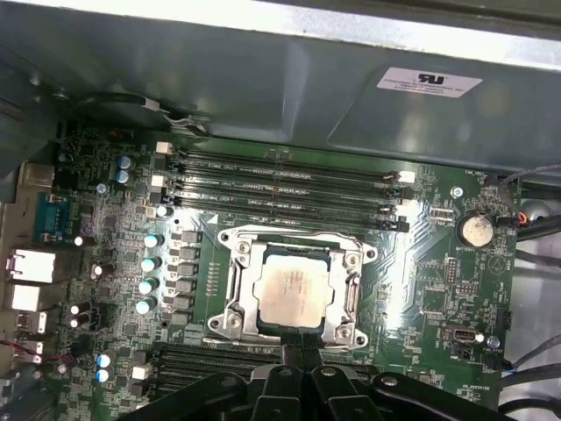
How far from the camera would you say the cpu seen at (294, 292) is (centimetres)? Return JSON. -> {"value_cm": 21.9}
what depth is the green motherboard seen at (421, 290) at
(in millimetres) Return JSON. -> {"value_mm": 229}
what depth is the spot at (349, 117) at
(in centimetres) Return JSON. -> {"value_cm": 16.4}
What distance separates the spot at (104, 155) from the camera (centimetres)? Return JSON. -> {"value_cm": 22.6}
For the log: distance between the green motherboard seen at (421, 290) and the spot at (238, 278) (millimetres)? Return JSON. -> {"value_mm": 120}
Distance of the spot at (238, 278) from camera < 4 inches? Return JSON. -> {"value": false}
